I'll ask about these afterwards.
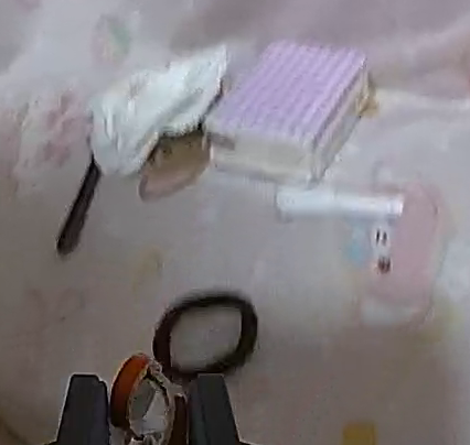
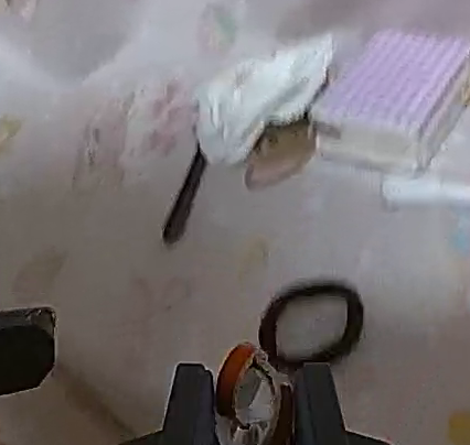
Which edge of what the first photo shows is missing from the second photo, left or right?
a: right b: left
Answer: a
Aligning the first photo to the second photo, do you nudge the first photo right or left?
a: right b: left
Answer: a
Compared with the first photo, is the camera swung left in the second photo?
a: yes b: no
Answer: a
